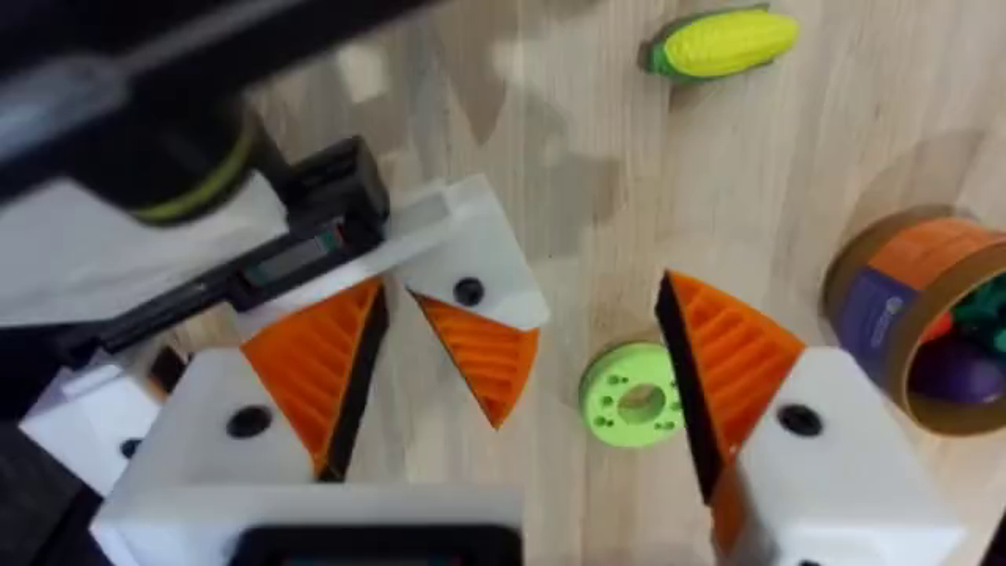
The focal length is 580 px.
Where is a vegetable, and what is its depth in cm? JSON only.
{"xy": [722, 43], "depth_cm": 32.3}
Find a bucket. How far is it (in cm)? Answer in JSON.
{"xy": [920, 323], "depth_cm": 34.5}
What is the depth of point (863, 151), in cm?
39.4
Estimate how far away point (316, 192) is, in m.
0.17
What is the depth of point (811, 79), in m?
0.37
